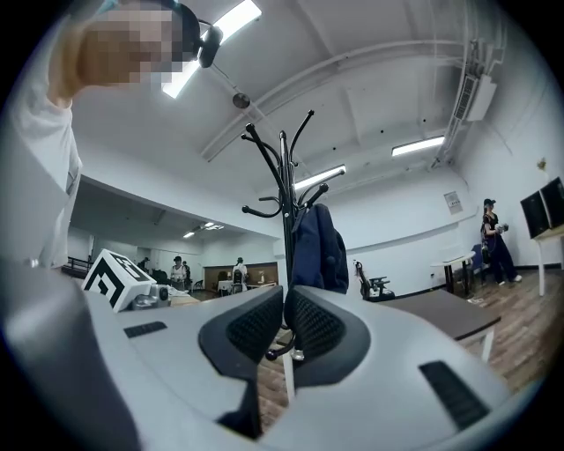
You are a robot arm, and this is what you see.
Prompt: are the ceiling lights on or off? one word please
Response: on

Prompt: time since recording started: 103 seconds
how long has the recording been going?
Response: it's been going for 103 seconds.

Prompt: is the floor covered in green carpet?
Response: no, it looks like wood

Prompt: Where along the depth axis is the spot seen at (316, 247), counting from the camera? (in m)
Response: 0.23 metres

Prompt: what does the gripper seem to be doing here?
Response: it seems to be working at a black coat rack, maybe to hang up or take down some dark clothing.

